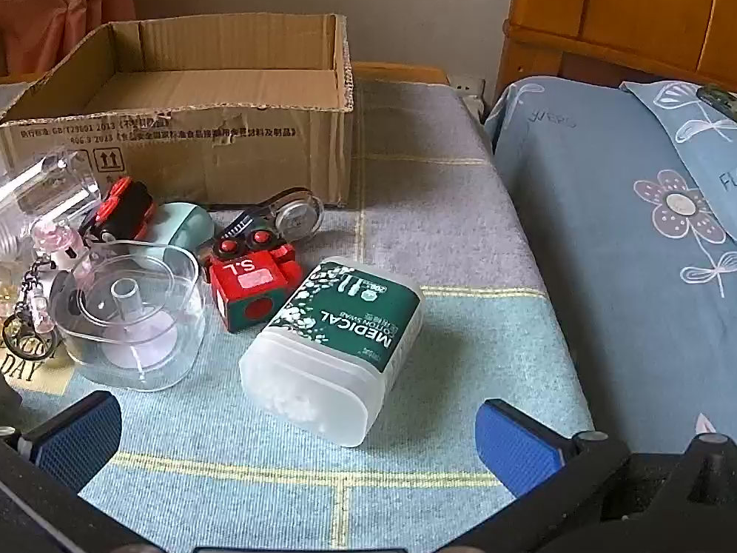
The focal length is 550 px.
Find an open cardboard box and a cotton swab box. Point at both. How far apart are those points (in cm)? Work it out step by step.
Open cardboard box: pixel (186, 142), depth ≈ 34.5 cm
Cotton swab box: pixel (333, 349), depth ≈ 24.0 cm
Difference across the image ≈ 14.7 cm
Depth difference = 34.5 - 24.0 = 10.5 cm
Distance = √(difference across the image² + depth difference²) = √(14.7² + 10.5²) = 18.1 cm
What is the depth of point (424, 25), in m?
1.00
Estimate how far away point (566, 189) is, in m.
0.60
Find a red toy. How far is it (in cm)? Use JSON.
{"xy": [252, 275], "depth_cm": 29.7}
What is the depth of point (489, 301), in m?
0.32
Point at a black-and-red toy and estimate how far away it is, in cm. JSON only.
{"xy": [123, 209], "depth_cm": 31.9}
